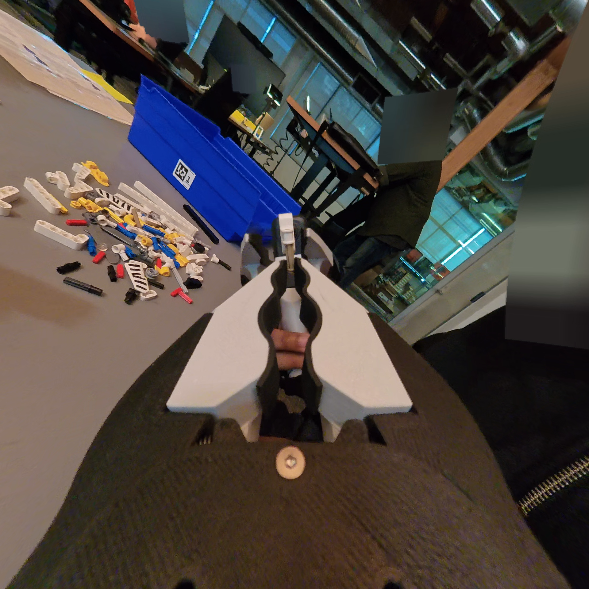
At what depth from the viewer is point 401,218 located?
174.7 cm

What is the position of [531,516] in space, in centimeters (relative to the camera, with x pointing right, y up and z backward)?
(13.4, -12.6, -14.0)

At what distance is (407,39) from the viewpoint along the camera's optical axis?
343.9cm

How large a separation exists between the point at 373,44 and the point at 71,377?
5829 mm

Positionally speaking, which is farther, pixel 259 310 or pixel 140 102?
pixel 140 102

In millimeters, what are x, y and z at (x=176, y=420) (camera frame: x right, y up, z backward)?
(-29, -31, -61)

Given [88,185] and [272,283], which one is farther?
[88,185]

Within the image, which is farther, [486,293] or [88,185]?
[486,293]

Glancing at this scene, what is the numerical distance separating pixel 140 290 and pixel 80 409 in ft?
0.344

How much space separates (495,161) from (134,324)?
438.7 centimetres

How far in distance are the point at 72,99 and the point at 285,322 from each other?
52.2 centimetres

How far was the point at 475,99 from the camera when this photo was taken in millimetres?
3070

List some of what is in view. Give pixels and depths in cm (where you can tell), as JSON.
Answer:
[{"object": "thin tan axle", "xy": [289, 255]}, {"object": "grey table", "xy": [63, 366], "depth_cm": 14.8}, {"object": "white connector", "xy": [285, 228], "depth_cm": 13.8}, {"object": "blue bin", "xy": [197, 178], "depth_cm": 40.8}, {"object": "person", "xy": [398, 204], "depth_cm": 174.0}]

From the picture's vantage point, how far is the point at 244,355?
7.9 cm

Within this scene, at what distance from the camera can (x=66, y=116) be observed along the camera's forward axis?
0.355m

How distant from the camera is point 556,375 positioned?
7.13 inches

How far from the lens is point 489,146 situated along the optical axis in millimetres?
3146

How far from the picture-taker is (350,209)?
1.988 meters
